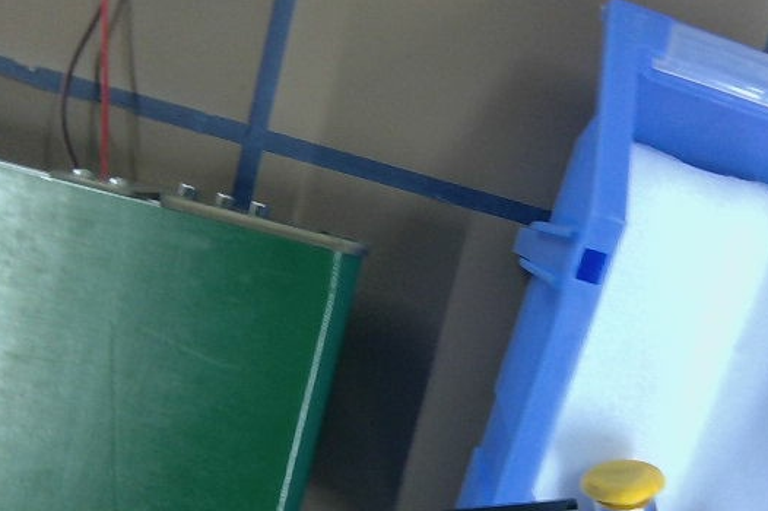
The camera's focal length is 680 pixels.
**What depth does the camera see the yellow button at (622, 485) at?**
31.3cm

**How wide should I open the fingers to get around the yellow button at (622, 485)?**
3.7cm

